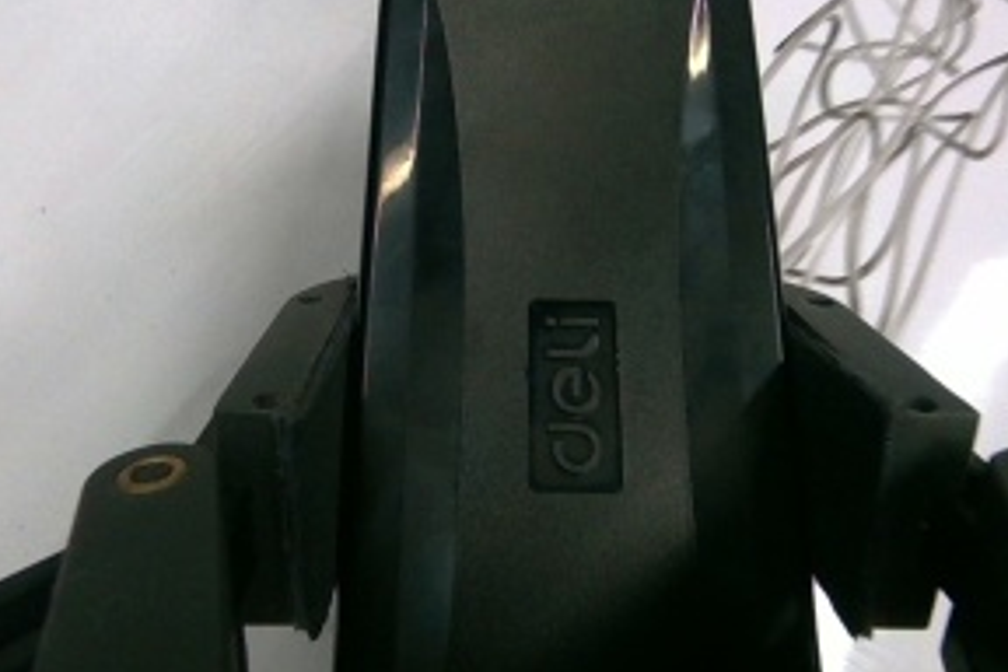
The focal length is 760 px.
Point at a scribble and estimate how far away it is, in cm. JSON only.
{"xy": [883, 96], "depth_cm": 15.3}
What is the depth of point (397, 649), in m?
0.07
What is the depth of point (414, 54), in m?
0.09
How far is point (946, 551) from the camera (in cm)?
6.5
